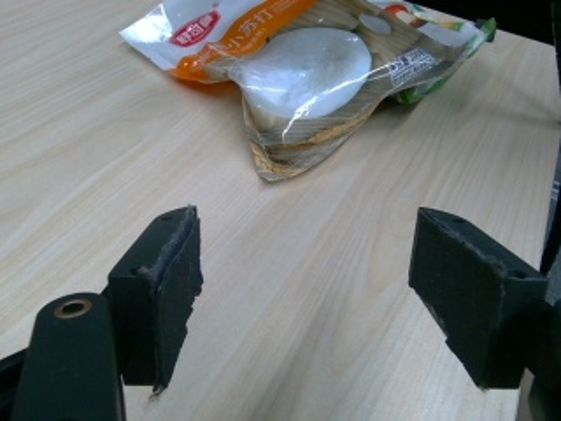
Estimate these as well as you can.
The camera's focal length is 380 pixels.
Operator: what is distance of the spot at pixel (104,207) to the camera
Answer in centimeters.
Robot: 19.7 cm.
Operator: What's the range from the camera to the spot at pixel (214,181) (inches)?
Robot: 8.5 in.
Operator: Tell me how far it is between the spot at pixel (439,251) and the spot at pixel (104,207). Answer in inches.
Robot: 6.6 in.
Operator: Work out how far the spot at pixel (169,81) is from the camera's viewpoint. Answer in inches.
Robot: 10.9 in.
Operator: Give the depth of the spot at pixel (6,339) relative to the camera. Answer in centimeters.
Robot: 15.1 cm.
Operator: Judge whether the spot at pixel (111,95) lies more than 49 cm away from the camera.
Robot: No.
